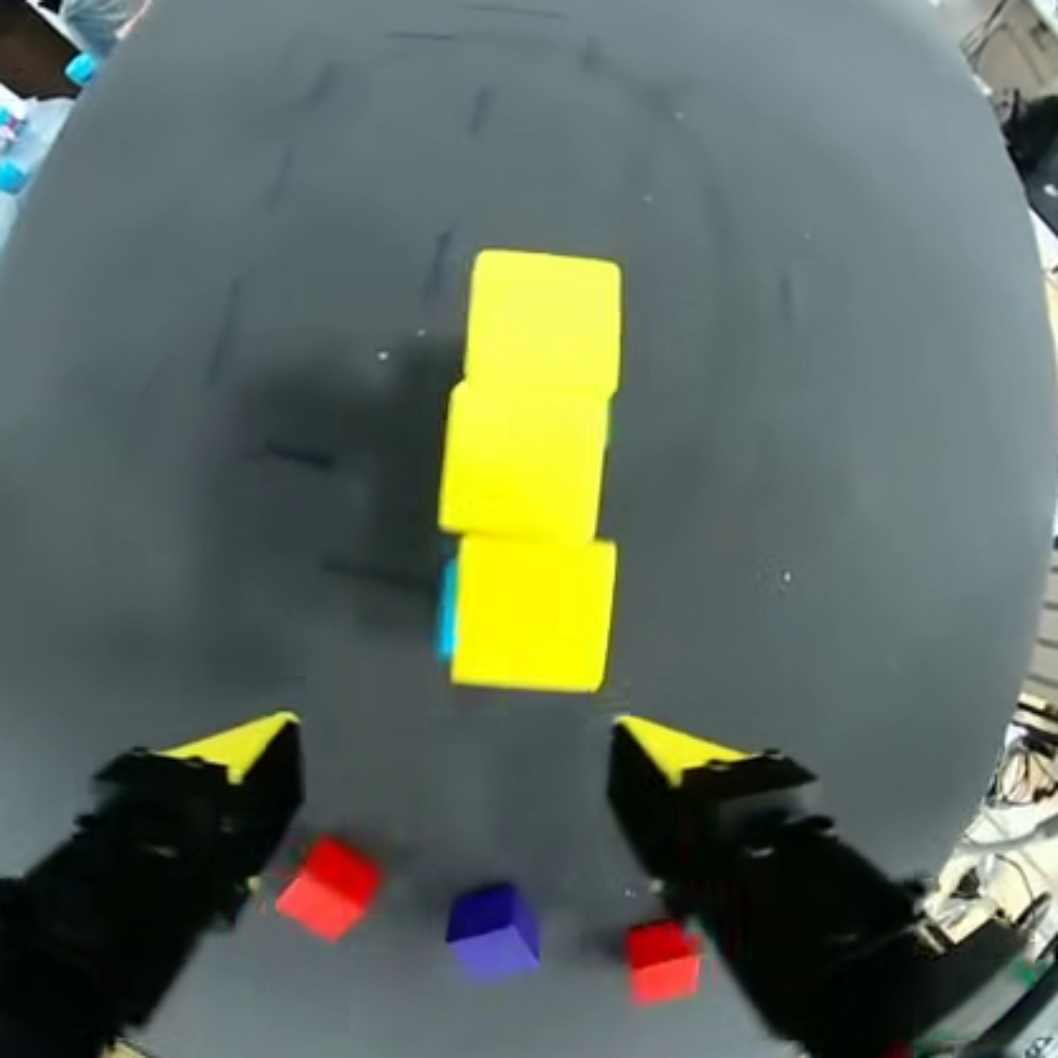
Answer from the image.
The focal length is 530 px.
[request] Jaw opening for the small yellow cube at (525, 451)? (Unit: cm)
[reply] approx. 3.1 cm
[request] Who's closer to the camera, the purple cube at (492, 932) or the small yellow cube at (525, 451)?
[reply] the small yellow cube
